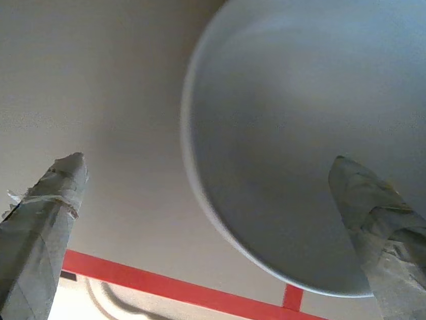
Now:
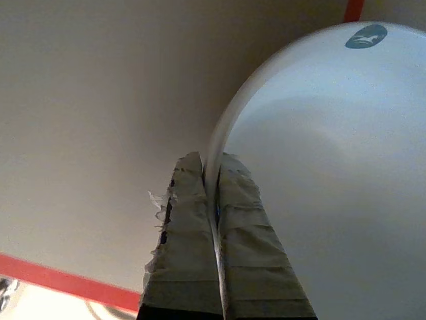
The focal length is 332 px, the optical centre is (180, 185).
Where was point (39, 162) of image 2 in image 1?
[42, 134]
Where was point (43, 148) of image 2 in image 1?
[46, 120]
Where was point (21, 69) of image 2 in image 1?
[23, 40]
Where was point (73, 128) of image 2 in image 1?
[77, 100]
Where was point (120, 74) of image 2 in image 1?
[125, 45]
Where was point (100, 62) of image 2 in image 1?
[104, 33]
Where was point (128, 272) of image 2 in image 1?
[134, 249]
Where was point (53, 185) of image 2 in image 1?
[56, 158]
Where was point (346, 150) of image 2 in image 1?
[358, 118]
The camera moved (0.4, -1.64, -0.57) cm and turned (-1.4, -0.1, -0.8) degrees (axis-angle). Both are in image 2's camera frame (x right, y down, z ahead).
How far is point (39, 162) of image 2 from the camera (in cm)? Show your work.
Match in image 1: (42, 134)
Lens distortion: small
Corrected for the turn = (42, 134) rotated by (1.4, 0.1, 0.8) degrees = (43, 124)
Parallax in y = 124 - 162 = -38 px
Pixels from centre = 124 - 185 = -61 px
Depth = (focal length * move down - pixels from centre * move ahead) / parallax = (332 * (-1.64) - (-61) * (-0.57)) / (-38) = (-544.48 - 34.77) / (-38) = -579.25 / (-38) = 15.2 cm
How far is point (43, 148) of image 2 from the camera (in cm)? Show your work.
Match in image 1: (46, 120)
Lens distortion: small
Corrected for the turn = (46, 120) rotated by (1.4, 0.1, 0.8) degrees = (47, 110)
Parallax in y = 110 - 148 = -38 px
Pixels from centre = 110 - 185 = -75 px
Depth = (focal length * move down - pixels from centre * move ahead) / parallax = (332 * (-1.64) - (-75) * (-0.57)) / (-38) = (-544.48 - 42.75) / (-38) = -587.23 / (-38) = 15.5 cm
